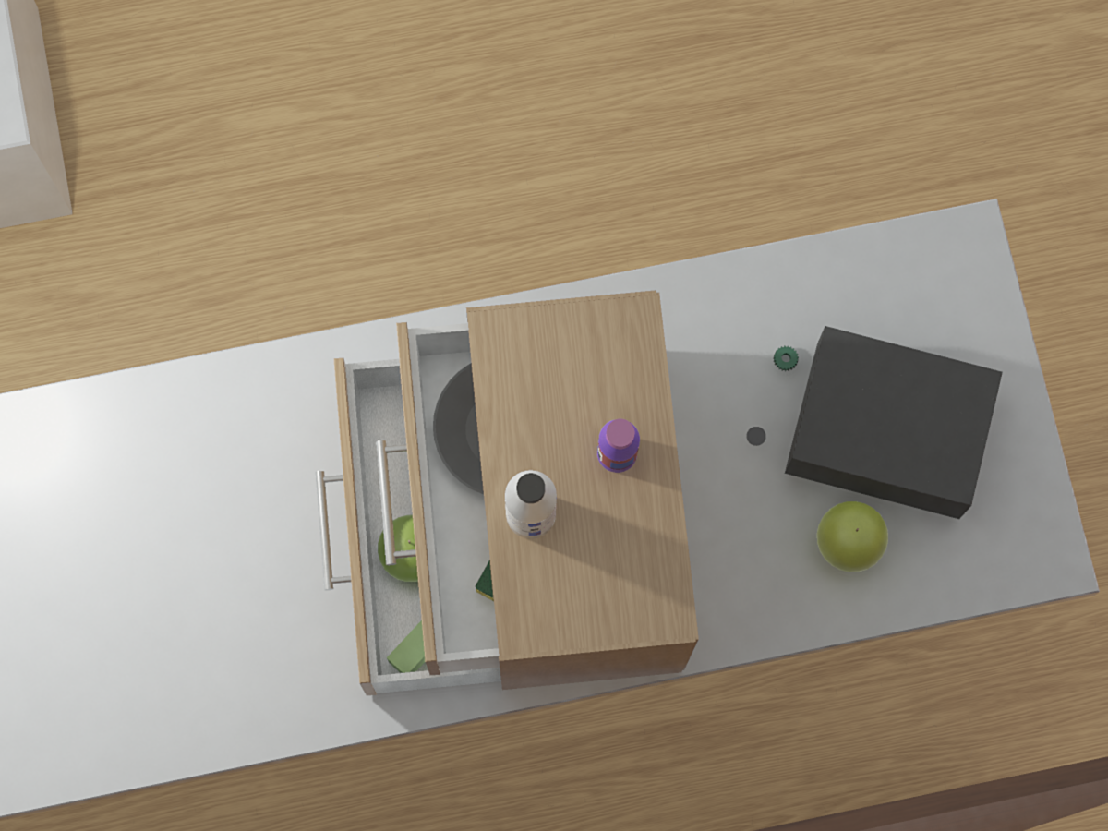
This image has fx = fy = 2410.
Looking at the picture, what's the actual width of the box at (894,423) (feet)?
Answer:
Approximately 0.7 feet.
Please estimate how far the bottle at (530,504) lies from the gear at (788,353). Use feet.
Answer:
Approximately 1.8 feet.
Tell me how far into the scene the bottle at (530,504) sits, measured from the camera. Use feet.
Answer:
Approximately 8.2 feet.
